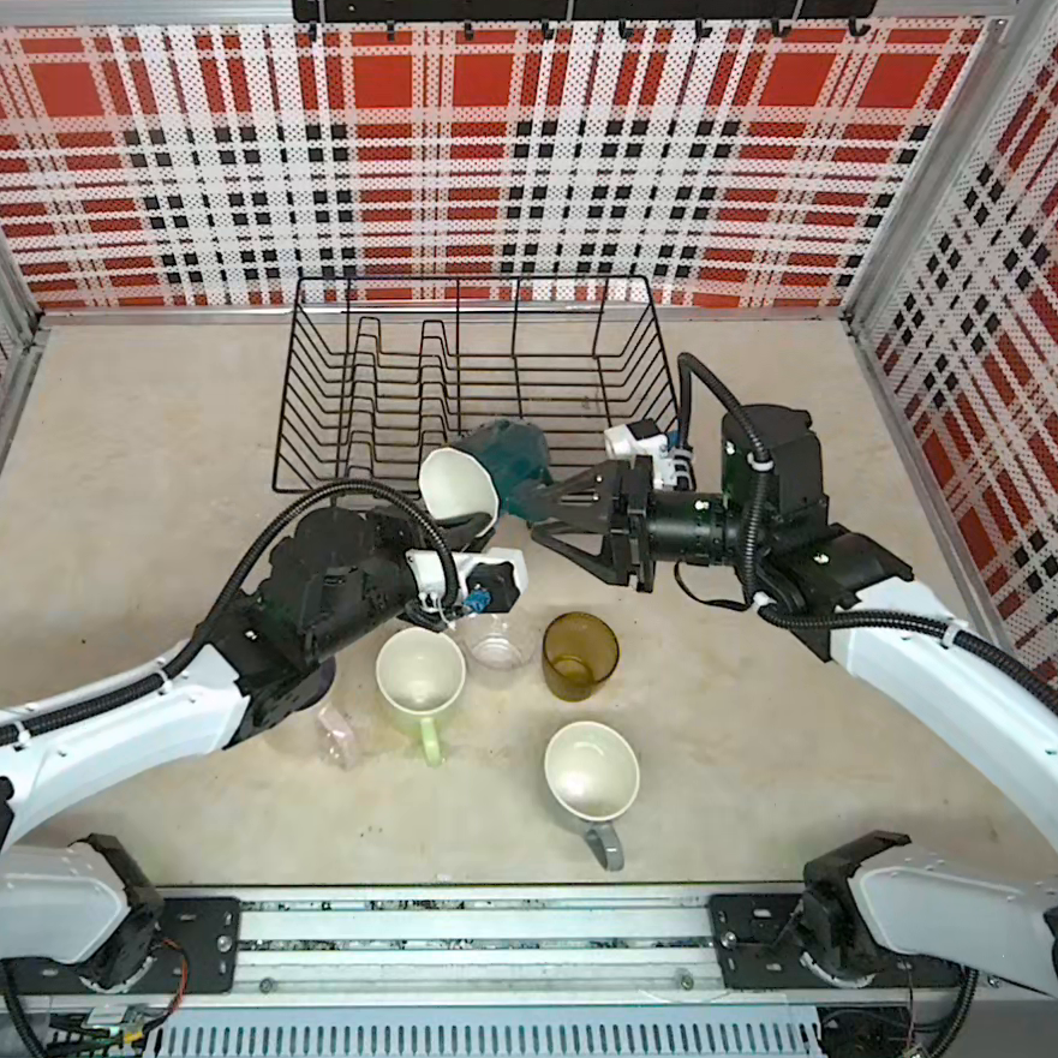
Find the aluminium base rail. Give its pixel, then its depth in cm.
(336, 985), 74.6 cm
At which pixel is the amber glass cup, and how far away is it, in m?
(580, 652), 0.901 m
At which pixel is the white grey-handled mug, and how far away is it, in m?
(592, 771), 0.851 m
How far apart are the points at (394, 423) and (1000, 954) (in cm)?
73.9
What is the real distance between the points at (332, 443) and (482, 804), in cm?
44.1
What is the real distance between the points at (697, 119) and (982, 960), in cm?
85.8
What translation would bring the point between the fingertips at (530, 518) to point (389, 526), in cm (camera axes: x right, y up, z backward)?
-11.9, -0.3, 2.9
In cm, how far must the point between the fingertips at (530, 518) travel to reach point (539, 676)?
22.8
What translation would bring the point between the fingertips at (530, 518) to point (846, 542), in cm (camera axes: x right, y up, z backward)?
20.2, 0.1, 13.3
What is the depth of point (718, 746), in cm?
85.8
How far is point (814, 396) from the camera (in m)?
1.131
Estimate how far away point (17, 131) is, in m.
1.048
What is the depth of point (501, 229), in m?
1.205
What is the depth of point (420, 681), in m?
0.885
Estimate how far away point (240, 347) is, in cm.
121.7
